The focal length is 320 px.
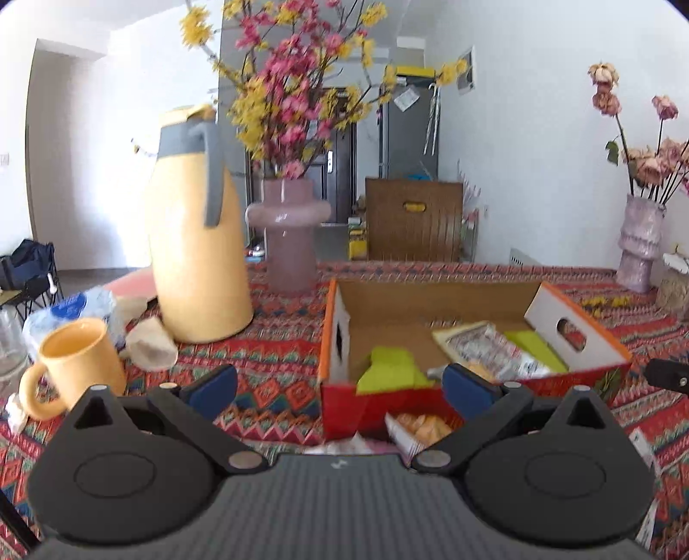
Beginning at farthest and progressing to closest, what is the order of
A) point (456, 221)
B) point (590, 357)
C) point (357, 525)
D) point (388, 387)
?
1. point (456, 221)
2. point (590, 357)
3. point (388, 387)
4. point (357, 525)

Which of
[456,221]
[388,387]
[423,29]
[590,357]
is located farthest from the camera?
[423,29]

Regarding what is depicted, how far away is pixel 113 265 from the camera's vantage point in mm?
2814

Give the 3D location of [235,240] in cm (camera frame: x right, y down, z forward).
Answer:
(-13.9, -6.1, 40.4)

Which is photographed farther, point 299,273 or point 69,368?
point 299,273

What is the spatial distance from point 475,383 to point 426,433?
117mm

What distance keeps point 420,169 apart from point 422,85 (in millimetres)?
888

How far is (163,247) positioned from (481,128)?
2.13 m

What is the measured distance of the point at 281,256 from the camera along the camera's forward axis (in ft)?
1.77

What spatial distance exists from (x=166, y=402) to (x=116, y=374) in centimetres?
30.1

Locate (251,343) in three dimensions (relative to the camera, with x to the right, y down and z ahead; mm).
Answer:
(-119, 74, 411)

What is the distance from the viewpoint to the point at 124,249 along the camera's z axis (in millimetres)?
2738

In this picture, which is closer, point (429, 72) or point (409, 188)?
point (409, 188)

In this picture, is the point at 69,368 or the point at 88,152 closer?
the point at 69,368

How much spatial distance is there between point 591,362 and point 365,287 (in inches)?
12.54

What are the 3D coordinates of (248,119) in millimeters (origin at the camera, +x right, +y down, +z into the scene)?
(-124, -223, 377)

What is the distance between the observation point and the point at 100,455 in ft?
0.16

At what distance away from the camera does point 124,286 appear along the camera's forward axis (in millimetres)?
567

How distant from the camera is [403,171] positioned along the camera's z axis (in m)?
2.98

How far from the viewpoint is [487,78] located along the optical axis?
159.2 cm

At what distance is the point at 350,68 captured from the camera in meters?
3.79

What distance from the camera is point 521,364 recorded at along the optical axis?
11.91 inches
